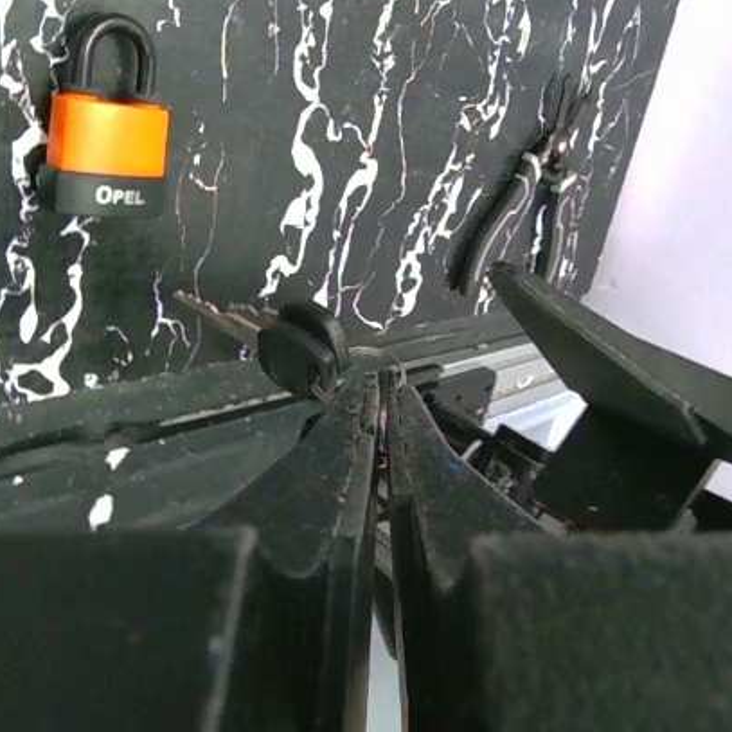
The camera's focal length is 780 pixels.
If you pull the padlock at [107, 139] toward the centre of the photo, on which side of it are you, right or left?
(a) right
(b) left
a
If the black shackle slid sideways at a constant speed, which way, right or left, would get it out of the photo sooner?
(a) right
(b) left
b
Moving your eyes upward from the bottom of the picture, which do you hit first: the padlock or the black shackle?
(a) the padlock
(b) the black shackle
a
